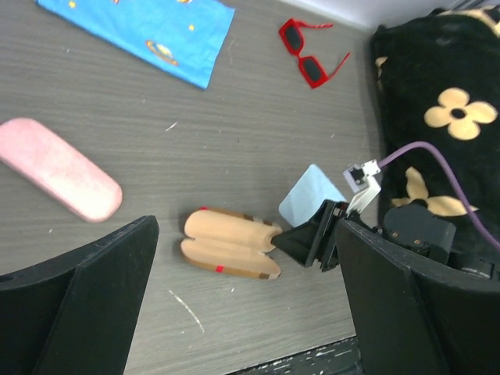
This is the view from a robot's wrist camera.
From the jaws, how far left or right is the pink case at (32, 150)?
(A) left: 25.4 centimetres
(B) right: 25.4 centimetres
(A)

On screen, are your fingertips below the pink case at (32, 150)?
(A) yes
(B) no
(A)

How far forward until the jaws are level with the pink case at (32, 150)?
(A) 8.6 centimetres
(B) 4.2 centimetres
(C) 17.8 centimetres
(C)

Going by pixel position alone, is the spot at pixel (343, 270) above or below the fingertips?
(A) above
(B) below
(B)

